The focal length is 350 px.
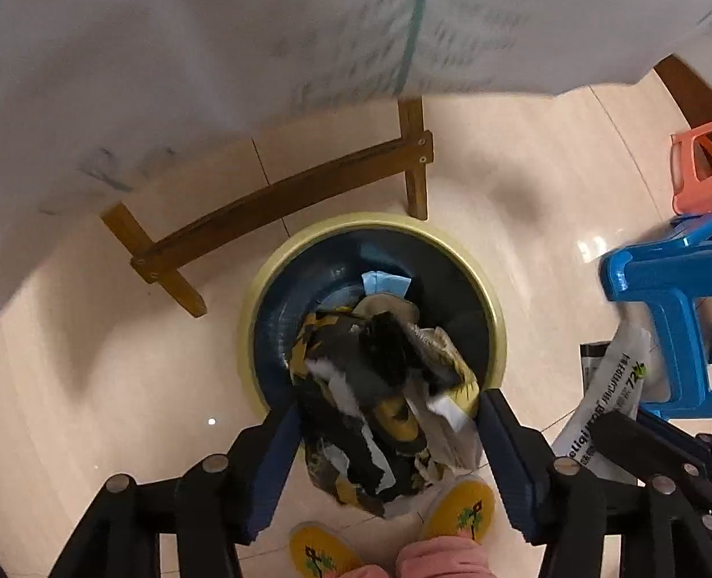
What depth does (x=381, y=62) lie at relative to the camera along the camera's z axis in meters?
0.073

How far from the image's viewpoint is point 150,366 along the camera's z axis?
0.527m

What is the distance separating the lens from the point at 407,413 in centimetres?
10.0

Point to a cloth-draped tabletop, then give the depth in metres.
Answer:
[215,34], 0.048 metres

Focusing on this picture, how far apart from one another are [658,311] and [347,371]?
0.622 metres

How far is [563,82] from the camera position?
9.6 centimetres

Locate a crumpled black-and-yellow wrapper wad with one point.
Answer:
(381, 407)

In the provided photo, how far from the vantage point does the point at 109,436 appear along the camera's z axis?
0.508m

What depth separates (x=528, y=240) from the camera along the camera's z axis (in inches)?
22.38

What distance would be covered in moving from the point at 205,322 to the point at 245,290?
87mm

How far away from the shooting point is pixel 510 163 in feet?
1.913

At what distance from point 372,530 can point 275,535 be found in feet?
0.563

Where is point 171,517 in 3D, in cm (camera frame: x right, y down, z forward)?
(-4.6, 5.4, 6.4)

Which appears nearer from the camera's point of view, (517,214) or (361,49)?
(361,49)

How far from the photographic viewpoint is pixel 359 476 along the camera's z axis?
0.327 feet

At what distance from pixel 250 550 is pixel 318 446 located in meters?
0.597

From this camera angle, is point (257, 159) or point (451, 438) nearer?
point (451, 438)

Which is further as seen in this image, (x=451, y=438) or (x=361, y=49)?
(x=451, y=438)

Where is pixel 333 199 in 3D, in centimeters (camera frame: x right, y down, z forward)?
(-3.8, -14.5, 56.4)
